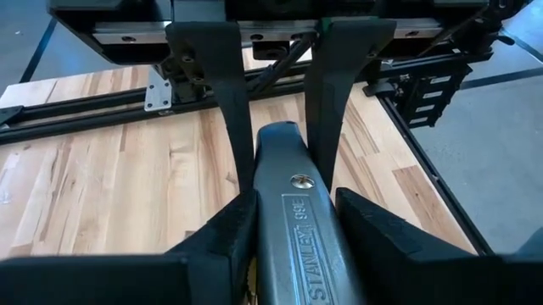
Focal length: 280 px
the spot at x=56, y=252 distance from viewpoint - 38.2 cm
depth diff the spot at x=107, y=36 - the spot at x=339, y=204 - 3.1 cm
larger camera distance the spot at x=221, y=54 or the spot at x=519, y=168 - the spot at x=519, y=168
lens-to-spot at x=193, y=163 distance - 46.6 cm
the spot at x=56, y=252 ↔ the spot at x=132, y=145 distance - 19.8 cm
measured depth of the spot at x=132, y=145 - 49.6 cm
